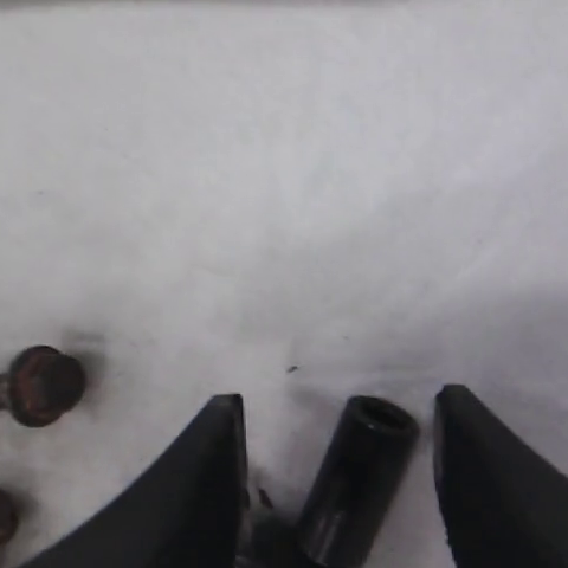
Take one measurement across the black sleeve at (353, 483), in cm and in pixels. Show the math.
Physical size ≈ 1.8 cm
Endpoints: (319, 469), (391, 499)
Size in the image = √((391 − 319)² + (499 − 469)²) = 78 px
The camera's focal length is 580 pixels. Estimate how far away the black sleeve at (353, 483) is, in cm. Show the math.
Distance = focal length × physical size ÷ size in the image = 580 × 1.8 ÷ 78 = 13.4 cm
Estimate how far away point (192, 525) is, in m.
0.073
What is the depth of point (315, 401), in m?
0.142
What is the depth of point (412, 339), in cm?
13.7
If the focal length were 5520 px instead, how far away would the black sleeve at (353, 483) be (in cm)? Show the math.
Distance = focal length × physical size ÷ size in the image = 5520 × 1.8 ÷ 78 = 127.4 cm
